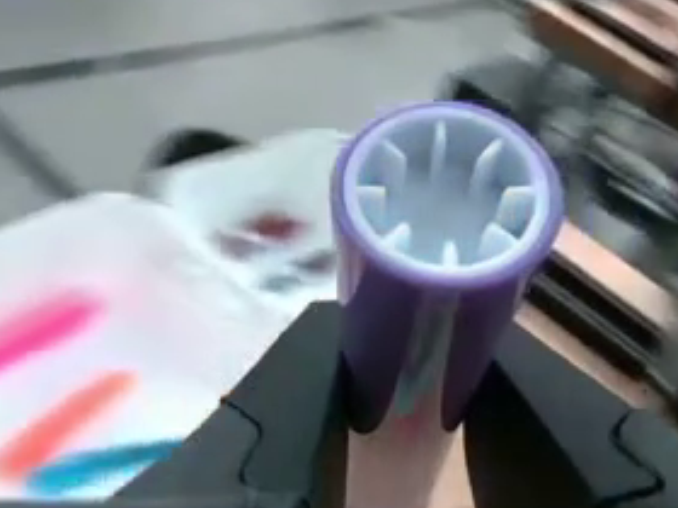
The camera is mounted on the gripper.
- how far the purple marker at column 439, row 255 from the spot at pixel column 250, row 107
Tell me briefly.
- 2.49 meters or so.
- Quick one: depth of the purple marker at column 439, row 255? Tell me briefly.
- I'd estimate 0.07 meters.
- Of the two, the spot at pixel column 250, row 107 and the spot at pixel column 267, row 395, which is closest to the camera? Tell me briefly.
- That's the spot at pixel column 267, row 395.
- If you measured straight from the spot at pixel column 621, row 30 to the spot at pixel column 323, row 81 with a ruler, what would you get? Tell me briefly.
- 1.39 meters or so.
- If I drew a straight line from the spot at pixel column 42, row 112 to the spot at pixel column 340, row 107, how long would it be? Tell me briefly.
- About 1.06 meters apart.
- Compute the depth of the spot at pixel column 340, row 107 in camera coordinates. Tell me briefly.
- 2.75 meters from the camera.
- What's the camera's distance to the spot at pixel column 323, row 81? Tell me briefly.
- 2.84 meters from the camera.
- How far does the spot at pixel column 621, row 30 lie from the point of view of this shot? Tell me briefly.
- I'd estimate 1.62 meters.
